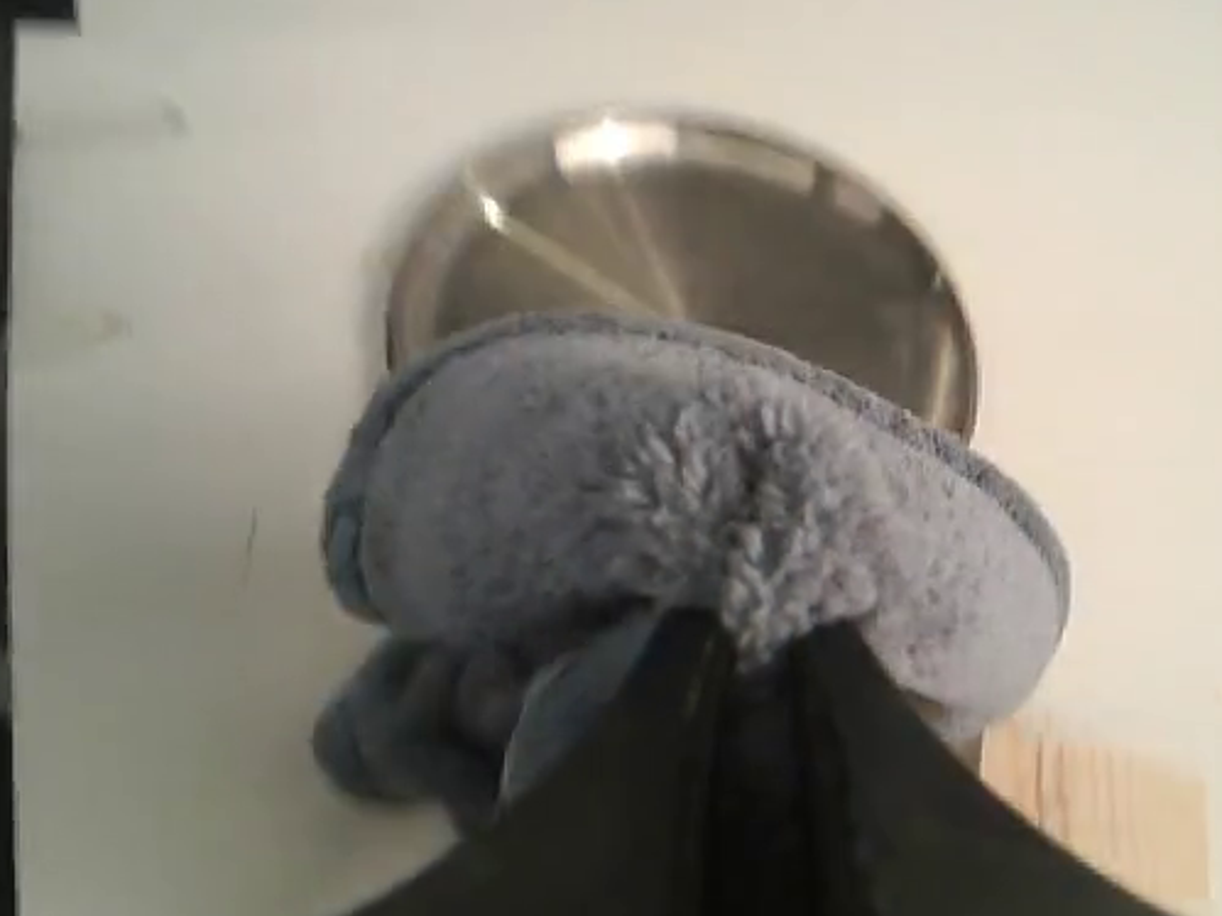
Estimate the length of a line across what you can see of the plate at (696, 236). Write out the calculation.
True size ≈ 25.7 cm
Opposite edges: (412, 225), (957, 292)
Size in pixels = √((957 − 412)² + (292 − 225)²) = 549 px
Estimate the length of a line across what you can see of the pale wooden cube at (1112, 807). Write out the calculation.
True size ≈ 8.2 cm
Opposite edges: (986, 745), (1210, 856)
Size in pixels = √((1210 − 986)² + (856 − 745)²) = 250 px
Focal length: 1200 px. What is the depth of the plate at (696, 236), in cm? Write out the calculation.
Distance = focal length × true size / size in pixels = 1200 × 25.7 / 549 = 56.2 cm
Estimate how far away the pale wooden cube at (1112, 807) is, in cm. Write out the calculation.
Distance = focal length × true size / size in pixels = 1200 × 8.2 / 250 = 39.4 cm
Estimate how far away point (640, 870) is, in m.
0.07
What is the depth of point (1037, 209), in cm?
63.8
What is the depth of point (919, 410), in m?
0.55
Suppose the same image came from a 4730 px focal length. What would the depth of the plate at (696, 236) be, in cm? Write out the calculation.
Distance = focal length × true size / size in pixels = 4730 × 25.7 / 549 = 221.4 cm
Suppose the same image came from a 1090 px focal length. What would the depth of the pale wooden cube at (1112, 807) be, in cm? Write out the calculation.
Distance = focal length × true size / size in pixels = 1090 × 8.2 / 250 = 35.8 cm
